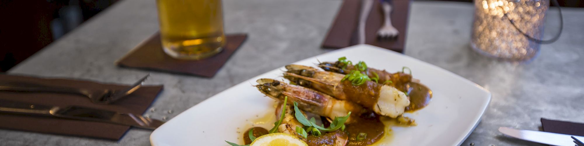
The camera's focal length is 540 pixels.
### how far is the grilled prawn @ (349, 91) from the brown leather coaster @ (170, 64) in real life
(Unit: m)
0.235 meters.

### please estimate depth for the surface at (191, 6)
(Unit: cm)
58.7 centimeters.

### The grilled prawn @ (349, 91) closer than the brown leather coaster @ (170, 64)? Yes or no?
Yes.

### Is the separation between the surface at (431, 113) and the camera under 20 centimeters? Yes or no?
No.

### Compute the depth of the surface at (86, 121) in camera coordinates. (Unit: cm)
49.0 centimeters.

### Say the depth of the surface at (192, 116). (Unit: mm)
477 millimeters.

